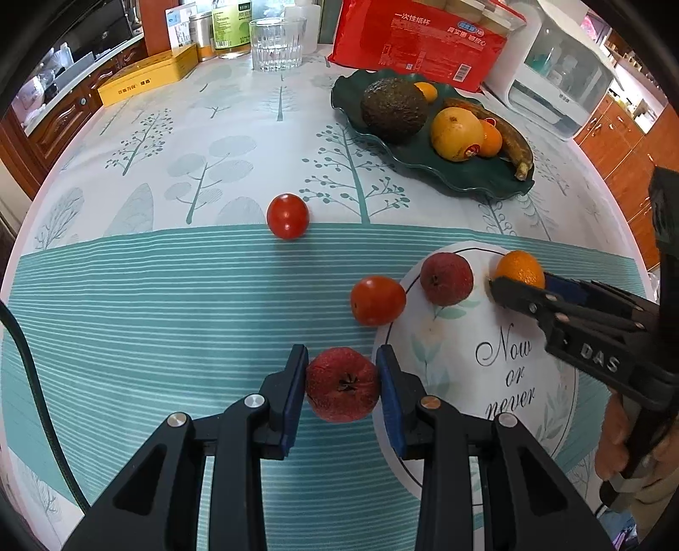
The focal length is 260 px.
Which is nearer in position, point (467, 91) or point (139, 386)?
point (139, 386)

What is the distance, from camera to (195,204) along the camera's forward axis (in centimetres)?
16.8

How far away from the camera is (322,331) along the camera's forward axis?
0.478ft

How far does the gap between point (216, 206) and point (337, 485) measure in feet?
0.648

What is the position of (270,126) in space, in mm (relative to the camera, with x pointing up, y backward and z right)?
(155, -212, -65)

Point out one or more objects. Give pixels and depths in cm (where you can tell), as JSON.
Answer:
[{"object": "ribbed drinking glass", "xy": [277, 43]}, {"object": "yellow tin box", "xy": [148, 79]}, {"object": "red paper-cup package", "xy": [418, 43]}, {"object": "glossy red cherry tomato", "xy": [377, 300], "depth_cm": 13.2}, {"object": "small dark-red wrinkled fruit", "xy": [343, 385], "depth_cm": 9.7}, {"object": "rough red lychee-like fruit", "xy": [446, 279], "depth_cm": 14.0}]

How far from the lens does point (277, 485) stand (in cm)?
10.8

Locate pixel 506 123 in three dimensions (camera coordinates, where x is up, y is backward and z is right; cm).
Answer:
(18.9, -21.1, 19.4)

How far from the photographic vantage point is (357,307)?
0.135 metres

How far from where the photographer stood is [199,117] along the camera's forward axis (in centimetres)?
21.4

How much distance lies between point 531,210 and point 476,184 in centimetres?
9.0

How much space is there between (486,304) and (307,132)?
0.700ft

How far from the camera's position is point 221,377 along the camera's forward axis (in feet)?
0.420

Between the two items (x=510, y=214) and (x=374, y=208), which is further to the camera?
(x=510, y=214)

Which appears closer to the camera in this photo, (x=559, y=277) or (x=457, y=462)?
(x=457, y=462)

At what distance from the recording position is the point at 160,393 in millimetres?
117

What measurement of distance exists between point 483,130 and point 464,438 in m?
0.252

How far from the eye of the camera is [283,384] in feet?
0.285
